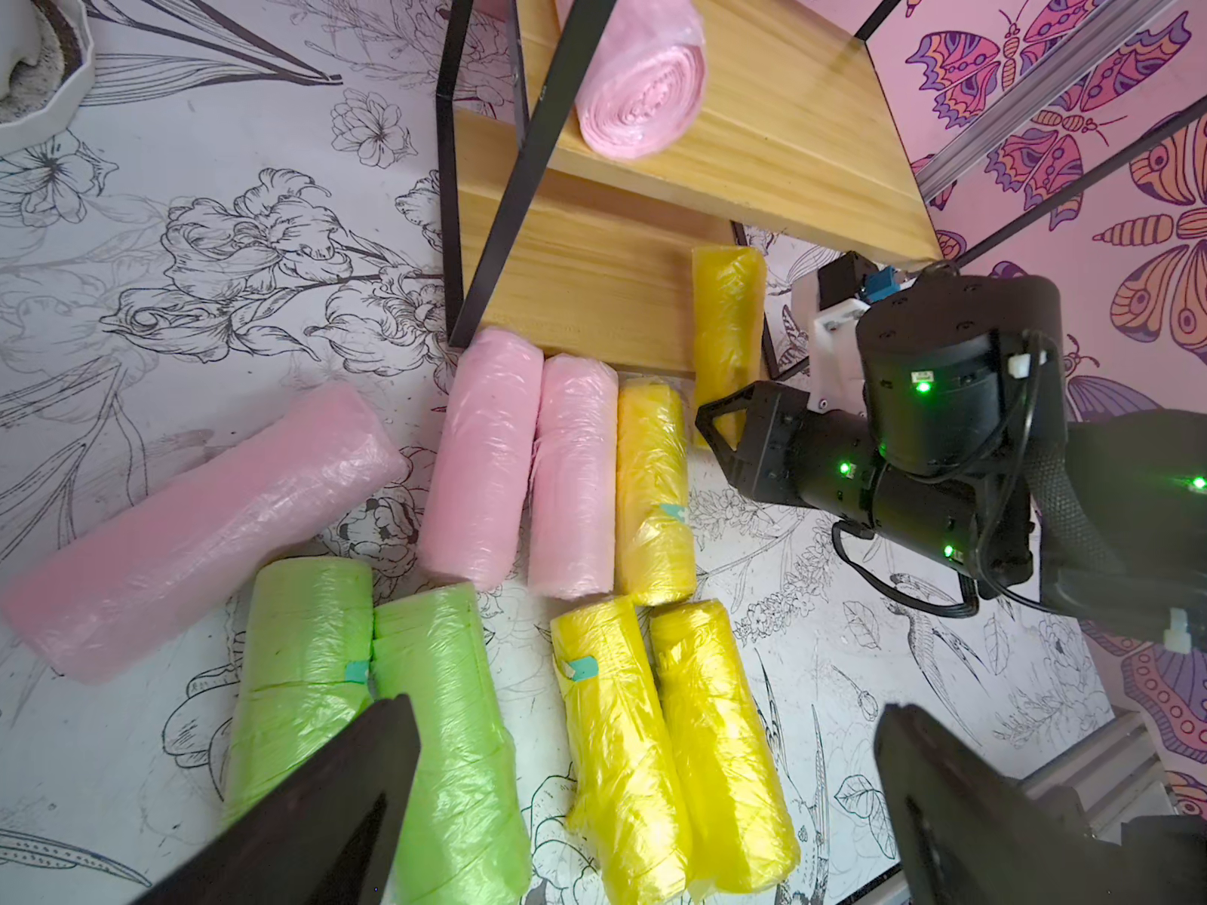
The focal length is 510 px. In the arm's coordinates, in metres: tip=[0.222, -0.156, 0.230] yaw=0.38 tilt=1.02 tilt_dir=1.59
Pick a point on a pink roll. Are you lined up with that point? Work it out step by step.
Pink roll: at (124, 589)
Where the gripper would land if lowered straight down: (464, 717)
Gap right in the image ~ -0.132 m
Gap up in the image ~ 0.043 m
Image right, in the arm's axes = (cos(yaw), sin(yaw)) = (cos(0.38), sin(0.38)) = (0.929, 0.371)
Image up, in the arm's axes = (-sin(yaw), cos(yaw)) = (-0.371, 0.929)
Move = gap right * image right + gap up * image up = -0.132 * (0.929, 0.371) + 0.043 * (-0.371, 0.929) = (-0.139, -0.009) m
Target = tip + move = (0.222, -0.156) + (-0.139, -0.009) = (0.083, -0.165) m
Distance to move = sqrt((-0.139)**2 + (-0.009)**2) = 0.139 m
Lined up (within 0.02 m)? 0.139 >= 0.02, so no
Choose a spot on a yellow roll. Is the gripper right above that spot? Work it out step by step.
Yellow roll: at (631, 818)
Where the gripper would land if lowered straight down: (464, 717)
Gap right in the image ~ 0.089 m
Gap up in the image ~ -0.044 m
Image right, in the arm's axes = (cos(yaw), sin(yaw)) = (cos(0.38), sin(0.38)) = (0.929, 0.371)
Image up, in the arm's axes = (-sin(yaw), cos(yaw)) = (-0.371, 0.929)
Move = gap right * image right + gap up * image up = 0.089 * (0.929, 0.371) + (-0.044) * (-0.371, 0.929) = (0.099, -0.008) m
Target = tip + move = (0.222, -0.156) + (0.099, -0.008) = (0.321, -0.164) m
Distance to move = sqrt(0.099**2 + (-0.008)**2) = 0.099 m
Lined up (within 0.02 m)? 0.099 >= 0.02, so no
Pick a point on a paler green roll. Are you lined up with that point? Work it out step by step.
Paler green roll: at (465, 837)
Where the gripper would land if lowered straight down: (464, 717)
Gap right in the image ~ 0.007 m
Gap up in the image ~ -0.044 m
Image right, in the arm's axes = (cos(yaw), sin(yaw)) = (cos(0.38), sin(0.38)) = (0.929, 0.371)
Image up, in the arm's axes = (-sin(yaw), cos(yaw)) = (-0.371, 0.929)
Move = gap right * image right + gap up * image up = 0.007 * (0.929, 0.371) + (-0.044) * (-0.371, 0.929) = (0.023, -0.038) m
Target = tip + move = (0.222, -0.156) + (0.023, -0.038) = (0.245, -0.194) m
Distance to move = sqrt(0.023**2 + (-0.038)**2) = 0.044 m
Lined up (within 0.02 m)? 0.044 >= 0.02, so no
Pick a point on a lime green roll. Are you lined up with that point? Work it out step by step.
Lime green roll: at (309, 620)
Where the gripper would land if lowered straight down: (464, 717)
Gap right in the image ~ -0.069 m
Gap up in the image ~ 0.036 m
Image right, in the arm's axes = (cos(yaw), sin(yaw)) = (cos(0.38), sin(0.38)) = (0.929, 0.371)
Image up, in the arm's axes = (-sin(yaw), cos(yaw)) = (-0.371, 0.929)
Move = gap right * image right + gap up * image up = -0.069 * (0.929, 0.371) + 0.036 * (-0.371, 0.929) = (-0.077, 0.008) m
Target = tip + move = (0.222, -0.156) + (-0.077, 0.008) = (0.145, -0.148) m
Distance to move = sqrt((-0.077)**2 + 0.008**2) = 0.077 m
Lined up (within 0.02 m)? 0.077 >= 0.02, so no
